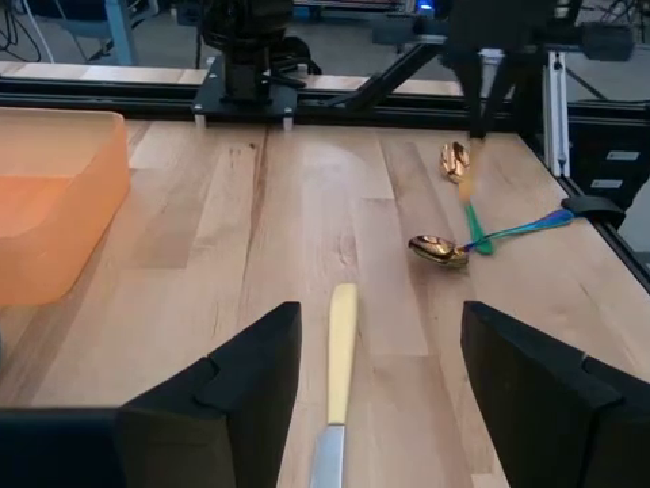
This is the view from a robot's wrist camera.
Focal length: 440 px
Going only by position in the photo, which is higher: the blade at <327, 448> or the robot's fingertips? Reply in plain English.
In the photo, the robot's fingertips appear higher than the blade at <327, 448>.
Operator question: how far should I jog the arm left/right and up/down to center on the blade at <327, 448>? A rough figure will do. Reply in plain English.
You point straight at the blade at <327, 448> after moving 2 cm to the left and 13 cm down.
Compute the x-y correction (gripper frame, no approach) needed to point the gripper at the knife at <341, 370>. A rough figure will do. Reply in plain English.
To center the knife at <341, 370> on the tool axis, the gripper moves 1 cm to the left and 11 cm down.
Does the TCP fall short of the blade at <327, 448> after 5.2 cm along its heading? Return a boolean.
True
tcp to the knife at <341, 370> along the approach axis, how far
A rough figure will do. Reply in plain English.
The approach-axis offset between the TCP and the knife at <341, 370> is 14 cm.
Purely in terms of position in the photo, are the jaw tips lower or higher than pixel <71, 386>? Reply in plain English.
In the photo, the jaw tips appear higher than pixel <71, 386>.
